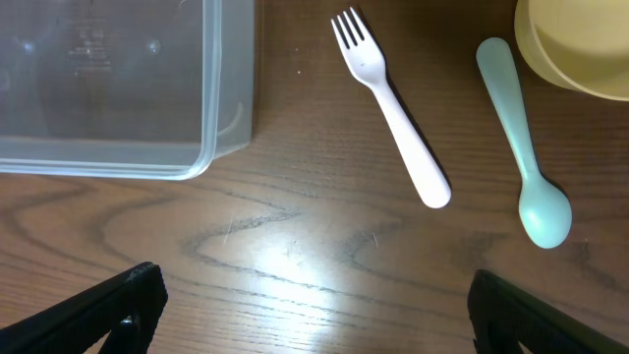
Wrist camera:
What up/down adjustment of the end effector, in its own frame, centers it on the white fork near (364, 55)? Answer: The up/down move of the end effector in its own frame that lines it up with the white fork near (364, 55) is 5.4 centimetres up.
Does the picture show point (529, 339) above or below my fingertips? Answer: Point (529, 339) appears below the fingertips in the picture.
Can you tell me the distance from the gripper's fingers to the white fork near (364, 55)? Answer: About 19.2 centimetres.
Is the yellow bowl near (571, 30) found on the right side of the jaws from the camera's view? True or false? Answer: True
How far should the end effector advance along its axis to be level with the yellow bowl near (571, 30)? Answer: I'd say 16.7 centimetres.
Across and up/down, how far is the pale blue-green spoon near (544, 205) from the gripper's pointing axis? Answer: It's 16.8 centimetres to the right and 4.3 centimetres down.
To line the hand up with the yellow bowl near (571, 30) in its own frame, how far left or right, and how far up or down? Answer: The in-plane displacement from the gripper axis to the yellow bowl near (571, 30) amounts to 17.6 centimetres to the right and 7.1 centimetres up.
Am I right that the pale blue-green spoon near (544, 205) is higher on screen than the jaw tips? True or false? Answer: True.
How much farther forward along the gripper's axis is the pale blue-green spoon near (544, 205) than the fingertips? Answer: It's 12.9 centimetres.
